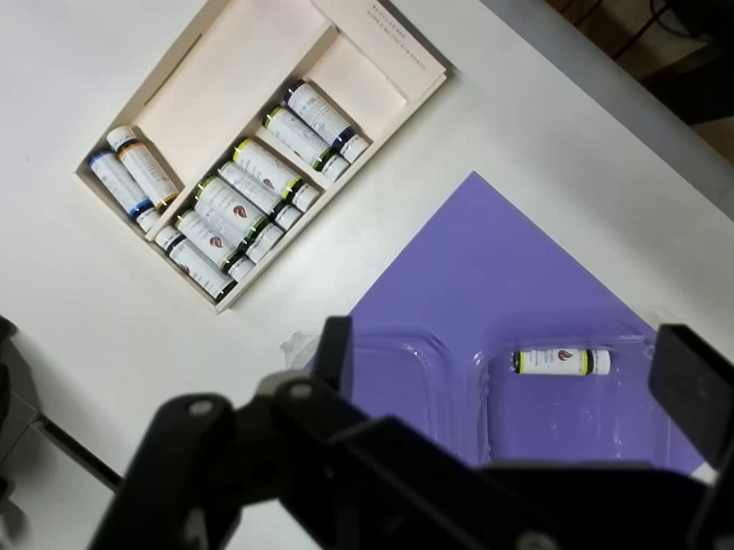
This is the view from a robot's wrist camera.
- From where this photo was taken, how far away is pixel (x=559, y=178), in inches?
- About 18.2 inches from the camera.
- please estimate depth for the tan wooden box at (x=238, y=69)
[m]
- Close to 0.486 meters.
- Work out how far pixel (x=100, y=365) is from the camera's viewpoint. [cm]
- Roughly 56.0 centimeters from the viewpoint.
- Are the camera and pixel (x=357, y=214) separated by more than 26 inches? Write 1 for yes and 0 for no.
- 0
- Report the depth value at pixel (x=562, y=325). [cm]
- Depth: 48.3 centimeters.
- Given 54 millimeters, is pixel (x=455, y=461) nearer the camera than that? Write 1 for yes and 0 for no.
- 0
